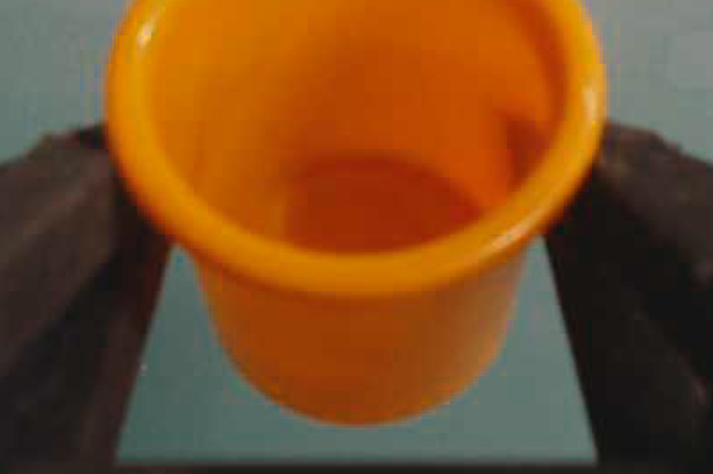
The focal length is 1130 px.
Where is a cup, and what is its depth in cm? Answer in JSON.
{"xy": [356, 148], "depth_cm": 16.5}
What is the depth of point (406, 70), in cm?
15.6
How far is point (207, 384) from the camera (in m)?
0.259
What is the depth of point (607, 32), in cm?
30.7
